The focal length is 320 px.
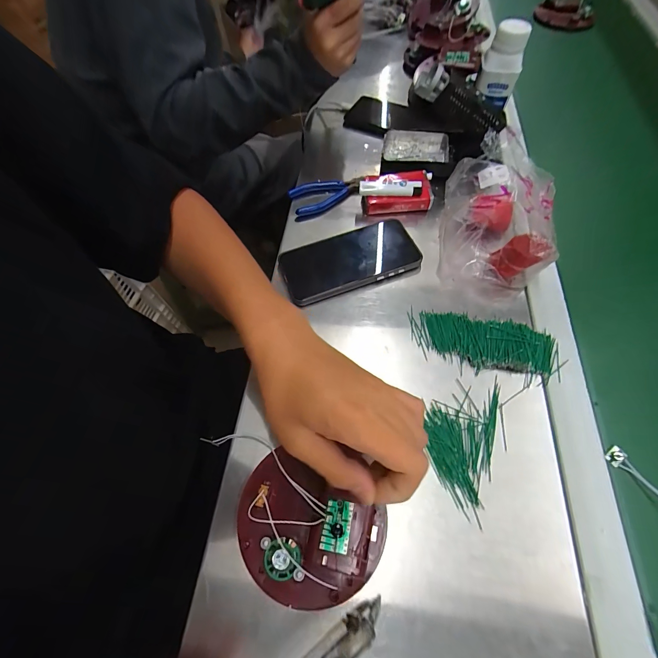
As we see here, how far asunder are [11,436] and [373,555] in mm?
332

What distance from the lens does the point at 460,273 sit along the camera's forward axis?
38.3 centimetres

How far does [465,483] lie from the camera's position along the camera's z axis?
282 mm

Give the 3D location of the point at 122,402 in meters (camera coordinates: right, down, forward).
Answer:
(-0.209, 0.074, 0.326)

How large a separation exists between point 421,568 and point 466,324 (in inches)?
9.02

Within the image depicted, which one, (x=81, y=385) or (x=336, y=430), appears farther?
(x=81, y=385)

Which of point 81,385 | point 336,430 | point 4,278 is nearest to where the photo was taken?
point 336,430

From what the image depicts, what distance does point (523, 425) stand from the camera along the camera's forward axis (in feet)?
1.005

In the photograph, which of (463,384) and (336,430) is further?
(463,384)

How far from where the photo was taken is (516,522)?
0.267m

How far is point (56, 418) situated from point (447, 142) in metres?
0.591

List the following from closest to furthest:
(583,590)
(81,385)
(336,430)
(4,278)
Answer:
(336,430) < (583,590) < (4,278) < (81,385)

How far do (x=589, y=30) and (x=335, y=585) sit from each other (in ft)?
3.523

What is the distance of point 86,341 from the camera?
309mm

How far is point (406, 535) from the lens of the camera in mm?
263

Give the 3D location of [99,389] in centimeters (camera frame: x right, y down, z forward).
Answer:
(-22.7, 6.0, 31.8)

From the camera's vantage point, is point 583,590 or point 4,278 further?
point 4,278

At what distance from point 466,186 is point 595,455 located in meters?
0.334

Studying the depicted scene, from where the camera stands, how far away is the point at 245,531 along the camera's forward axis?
0.267 metres

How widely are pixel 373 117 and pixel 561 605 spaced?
0.669 metres

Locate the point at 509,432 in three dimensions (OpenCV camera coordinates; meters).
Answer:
(0.170, 0.098, 0.303)

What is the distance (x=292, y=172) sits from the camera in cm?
77.8

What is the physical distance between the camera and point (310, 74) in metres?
0.477
